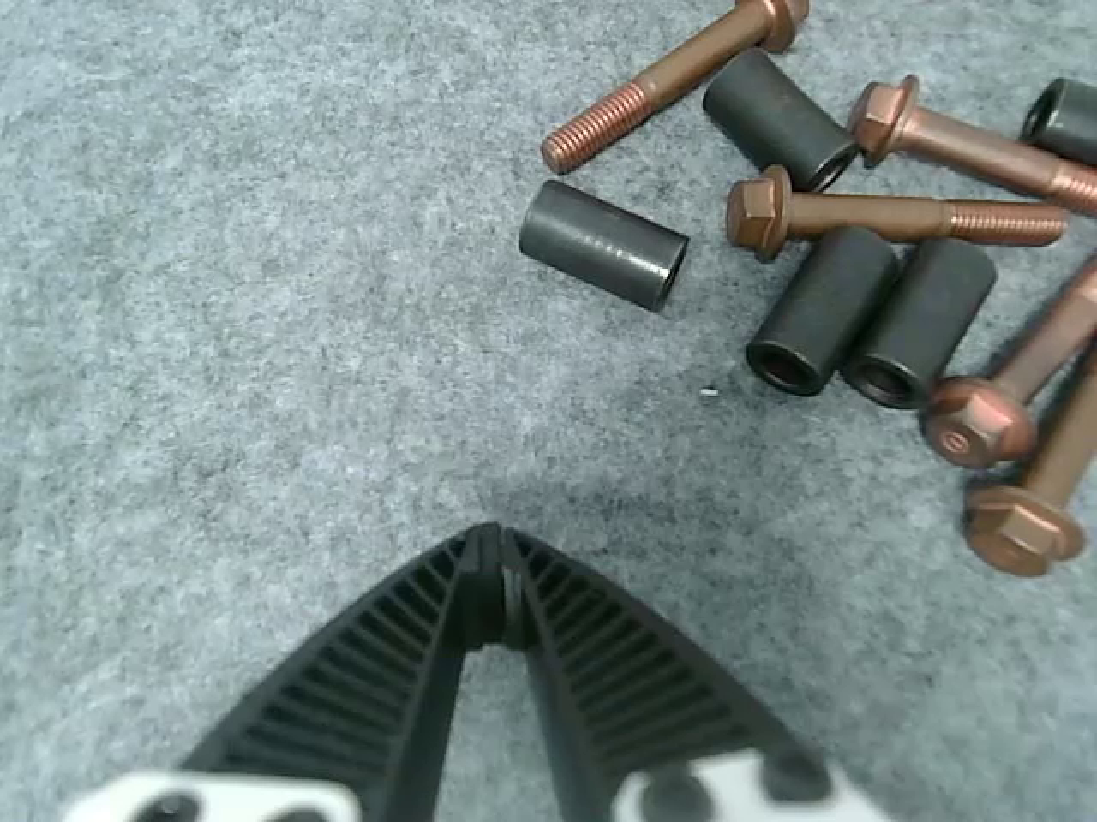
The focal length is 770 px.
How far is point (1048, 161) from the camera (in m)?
0.18
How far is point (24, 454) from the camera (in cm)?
16.7
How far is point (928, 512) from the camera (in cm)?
16.0
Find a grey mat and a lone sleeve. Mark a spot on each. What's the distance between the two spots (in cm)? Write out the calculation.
Grey mat: pixel (208, 343), depth ~ 17.5 cm
Lone sleeve: pixel (604, 245), depth ~ 16.4 cm
Offset across the image ~ 9.1 cm
Depth offset = 17.5 - 16.4 = 1.1 cm
Distance = sqrt(offset across the image**2 + depth offset**2) = sqrt(9.1**2 + 1.1**2) = 9.2 cm
